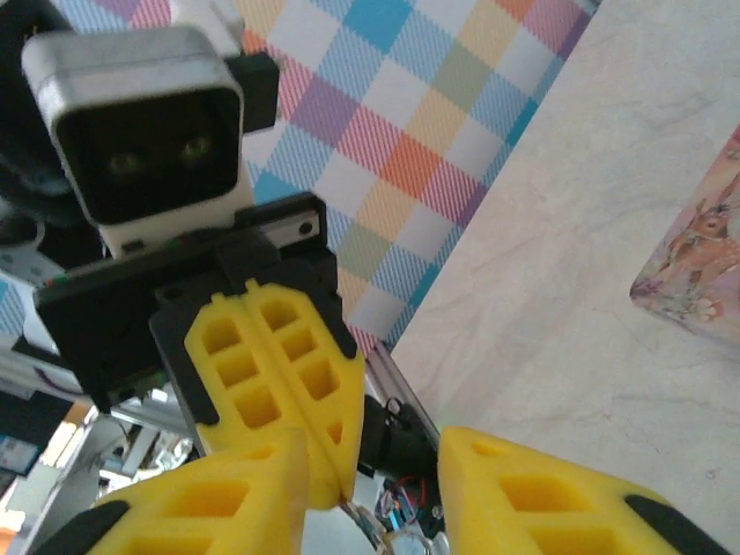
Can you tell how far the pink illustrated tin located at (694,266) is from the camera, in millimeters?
approximately 291 mm
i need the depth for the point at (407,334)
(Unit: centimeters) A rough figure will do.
approximately 79 cm
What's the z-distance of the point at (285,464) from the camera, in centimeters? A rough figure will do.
approximately 8 cm
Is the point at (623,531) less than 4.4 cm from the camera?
no
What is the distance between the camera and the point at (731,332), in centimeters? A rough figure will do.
approximately 26 cm
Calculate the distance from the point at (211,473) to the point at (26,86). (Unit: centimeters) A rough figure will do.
approximately 15 cm
